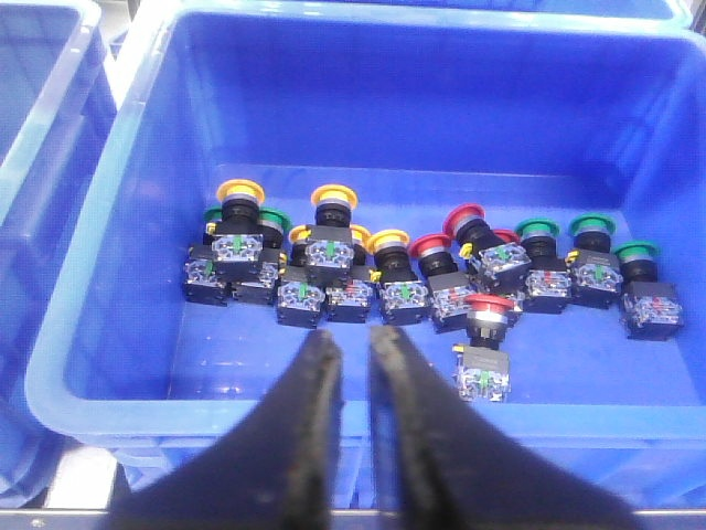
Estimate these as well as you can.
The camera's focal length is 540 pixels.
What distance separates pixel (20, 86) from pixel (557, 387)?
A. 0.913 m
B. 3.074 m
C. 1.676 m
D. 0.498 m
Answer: D. 0.498 m
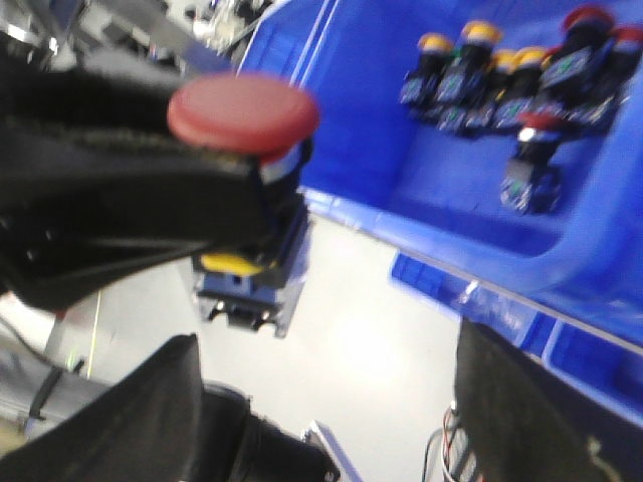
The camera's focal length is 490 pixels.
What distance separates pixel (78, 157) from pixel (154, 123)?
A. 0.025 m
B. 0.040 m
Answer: B. 0.040 m
